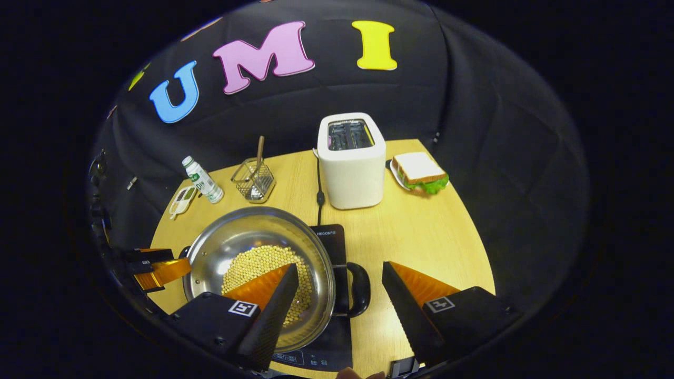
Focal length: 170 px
1. If the wrist turned the camera away from the shiny round stainless-steel pot at (221,247), would it be turning left or right?
right
2. If the image is split into two equal columns numbered 0 and 1 from the left, which holds the shiny round stainless-steel pot at (221,247), column 0 or column 1?
column 0
3. Discarding the one that sits higher in the picture, which of the flat black induction cooktop at (329,235) or the white two-slot toaster at (352,161) is kept?
the flat black induction cooktop
